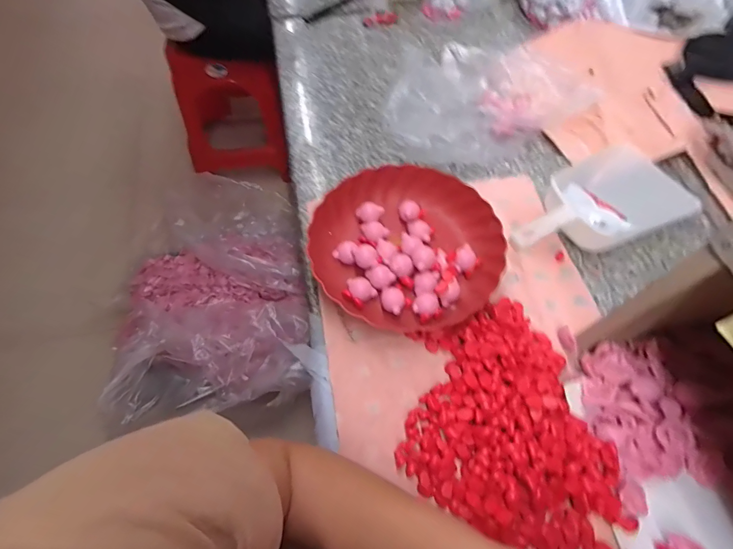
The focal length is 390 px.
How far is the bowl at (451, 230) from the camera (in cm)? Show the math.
Opposite edges: (306, 246), (507, 246)
True size ≈ 26.3 cm
Size in pixels = 507 − 306 = 201 px
Depth = focal length × true size / size in pixels = 390 × 26.3 / 201 = 51.0 cm
